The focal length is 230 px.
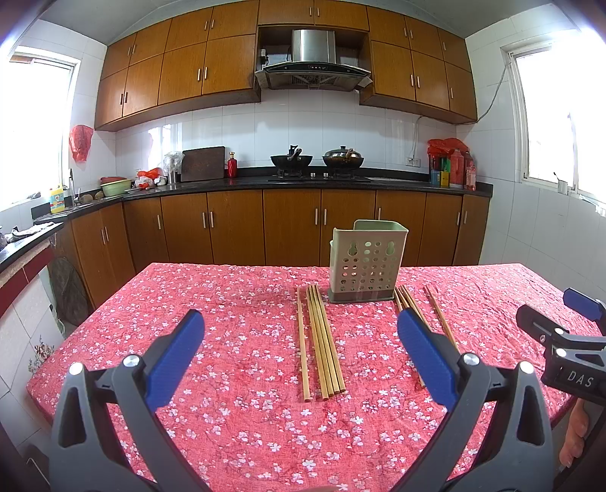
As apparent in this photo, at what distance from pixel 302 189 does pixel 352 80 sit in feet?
3.331

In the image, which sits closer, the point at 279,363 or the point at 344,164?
the point at 279,363

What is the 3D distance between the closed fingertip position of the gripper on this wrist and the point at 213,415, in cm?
18.7

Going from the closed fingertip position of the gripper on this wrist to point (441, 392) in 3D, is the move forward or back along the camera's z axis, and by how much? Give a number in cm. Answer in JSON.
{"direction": "back", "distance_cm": 6.9}

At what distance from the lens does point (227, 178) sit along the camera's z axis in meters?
1.833

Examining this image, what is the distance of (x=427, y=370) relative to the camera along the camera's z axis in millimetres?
76

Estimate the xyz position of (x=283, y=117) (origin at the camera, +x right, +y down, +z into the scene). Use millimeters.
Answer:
(-161, -1119, 1785)

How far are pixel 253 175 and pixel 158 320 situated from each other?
69.17 inches

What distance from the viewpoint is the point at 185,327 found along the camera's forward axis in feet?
0.299

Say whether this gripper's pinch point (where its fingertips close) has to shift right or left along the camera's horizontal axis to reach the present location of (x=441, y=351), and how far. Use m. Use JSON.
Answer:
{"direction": "right", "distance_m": 0.054}

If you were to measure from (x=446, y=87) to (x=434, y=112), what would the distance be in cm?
29.6

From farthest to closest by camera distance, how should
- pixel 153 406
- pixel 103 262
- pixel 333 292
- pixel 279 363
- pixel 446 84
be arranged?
pixel 446 84, pixel 103 262, pixel 333 292, pixel 279 363, pixel 153 406

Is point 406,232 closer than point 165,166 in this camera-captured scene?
Yes

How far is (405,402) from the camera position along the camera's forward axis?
0.206m

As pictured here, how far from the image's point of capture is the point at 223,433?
6.76 inches

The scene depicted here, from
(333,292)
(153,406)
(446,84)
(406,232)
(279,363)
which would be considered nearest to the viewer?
(153,406)

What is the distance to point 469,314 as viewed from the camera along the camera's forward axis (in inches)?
13.82

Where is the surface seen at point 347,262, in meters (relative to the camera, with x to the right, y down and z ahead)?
(0.077, 0.026, 0.390)

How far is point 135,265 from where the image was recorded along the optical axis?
156.1 centimetres

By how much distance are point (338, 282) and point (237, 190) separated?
1.208m

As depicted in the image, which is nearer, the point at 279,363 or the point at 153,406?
the point at 153,406

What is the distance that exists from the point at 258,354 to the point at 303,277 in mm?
240

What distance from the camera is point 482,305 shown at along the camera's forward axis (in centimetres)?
37.3

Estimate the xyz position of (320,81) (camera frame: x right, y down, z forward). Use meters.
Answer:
(0.146, -1.317, 1.503)

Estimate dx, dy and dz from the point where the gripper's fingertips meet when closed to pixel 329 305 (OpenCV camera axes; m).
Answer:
(0.050, 0.072, 0.282)

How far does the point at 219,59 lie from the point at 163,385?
198.3 cm

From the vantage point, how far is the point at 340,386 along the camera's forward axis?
23.6cm
